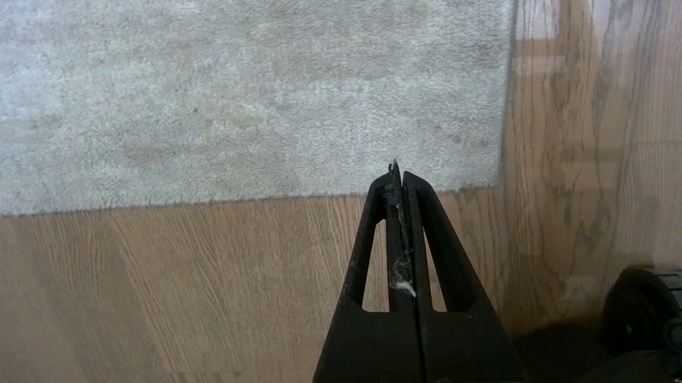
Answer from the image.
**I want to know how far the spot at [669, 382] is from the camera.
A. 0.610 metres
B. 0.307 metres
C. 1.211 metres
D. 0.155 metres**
B

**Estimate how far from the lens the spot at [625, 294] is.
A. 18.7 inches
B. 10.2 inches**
A

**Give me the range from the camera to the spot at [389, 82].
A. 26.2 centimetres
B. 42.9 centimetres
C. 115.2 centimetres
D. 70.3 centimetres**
B

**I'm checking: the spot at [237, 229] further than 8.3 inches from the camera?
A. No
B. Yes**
B

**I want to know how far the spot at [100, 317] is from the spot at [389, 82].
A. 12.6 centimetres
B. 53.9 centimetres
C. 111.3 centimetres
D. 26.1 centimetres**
B

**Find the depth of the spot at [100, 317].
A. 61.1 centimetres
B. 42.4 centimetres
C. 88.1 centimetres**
A

